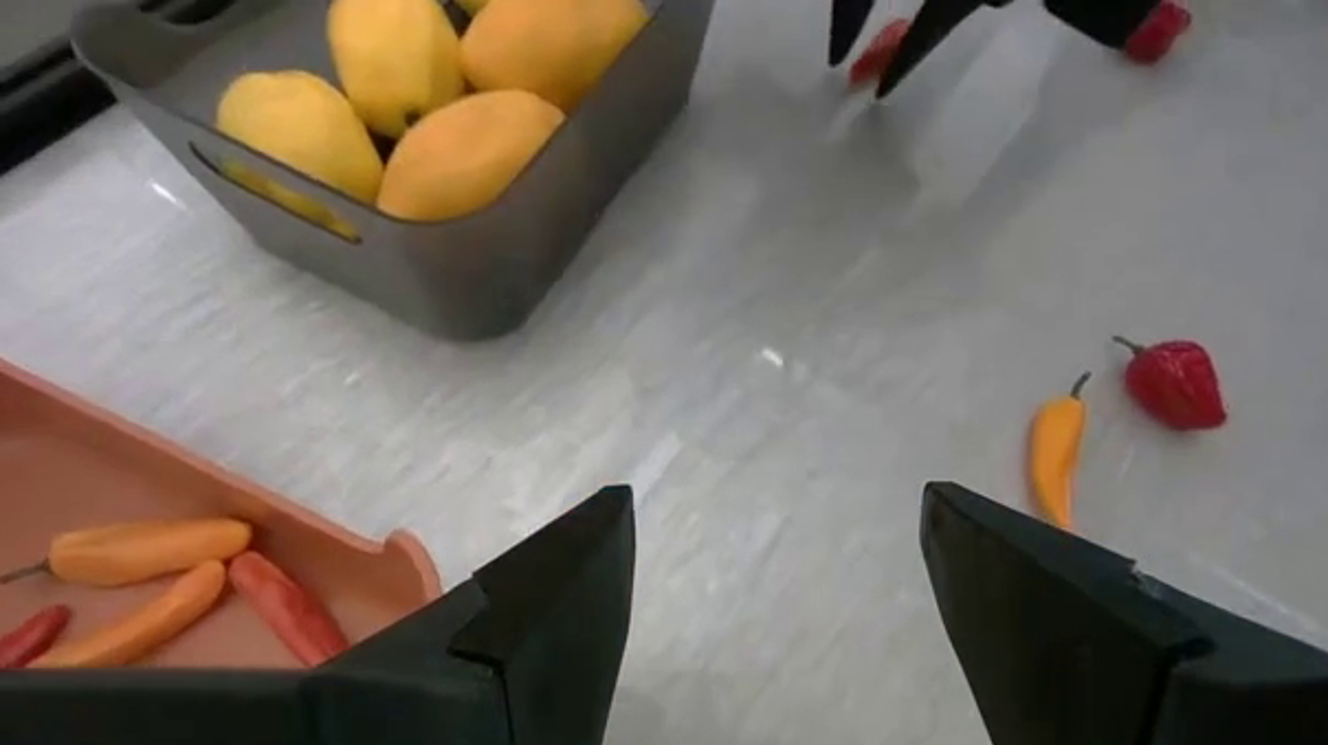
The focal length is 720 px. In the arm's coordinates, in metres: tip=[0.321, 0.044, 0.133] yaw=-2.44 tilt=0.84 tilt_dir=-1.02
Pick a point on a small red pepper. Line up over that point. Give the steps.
Small red pepper: at (1170, 374)
Where the gripper would land: (671, 653)
Offset right in the image: about 0.187 m
Offset up in the image: about 0.101 m
Image right, in the arm's axes = (cos(yaw), sin(yaw)) = (cos(-2.44), sin(-2.44)) = (-0.764, -0.645)
Image up, in the arm's axes = (-sin(yaw), cos(yaw)) = (0.645, -0.764)
Move = offset right * image right + offset up * image up = 0.187 * (-0.764, -0.645) + 0.101 * (0.645, -0.764) = (-0.078, -0.198) m
New position = tip + move = (0.321, 0.044) + (-0.078, -0.198) = (0.243, -0.154) m
Length of the move = sqrt((-0.078)^2 + (-0.198)^2) = 0.213 m
Lined up before moving (within 0.02 m)? 0.213 >= 0.02, so no
